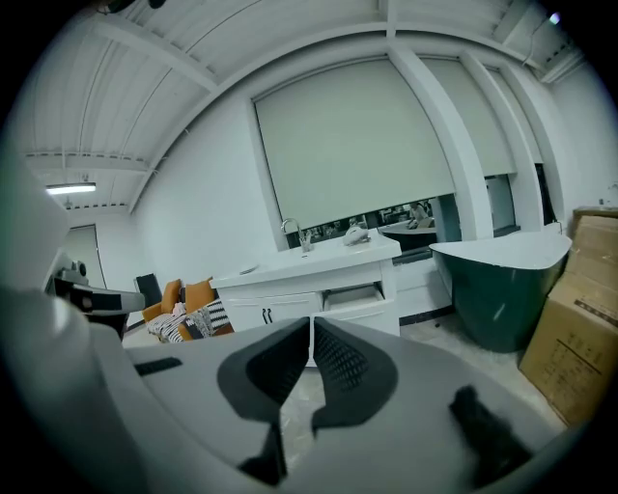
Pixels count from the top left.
(1) Please determine whether the spot at pixel (350, 143) is closer to the camera than the spot at pixel (227, 230).
Solution: Yes
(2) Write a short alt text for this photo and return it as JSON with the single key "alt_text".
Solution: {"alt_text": "Fisheye view past dark gripper fingers toward a white cabinet with a faucet in a bright white room"}
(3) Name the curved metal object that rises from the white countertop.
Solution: It is a faucet.
(4) Is the camera closer to the spot at pixel (309, 165) than to the spot at pixel (249, 297)?
Solution: No
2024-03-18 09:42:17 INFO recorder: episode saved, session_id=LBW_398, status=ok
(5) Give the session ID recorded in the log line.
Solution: LBW_398
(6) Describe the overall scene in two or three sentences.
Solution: A fisheye view shows a bright white room with a white cabinet topped by a counter and a faucet, beneath a large window with its pale shade mostly lowered. A dark green tub-like object with a white top and some cardboard boxes are on the right, while orange cushions and striped fabric are on the left. Dark gripper fingers are visible in the foreground.
(7) Next: depth of the spot at pixel (213, 269) minus depth of the drawer at (356, 298).
Solution: 782 millimeters
(8) For this image, determine the depth of the spot at pixel (386, 296).
Solution: 553 millimeters
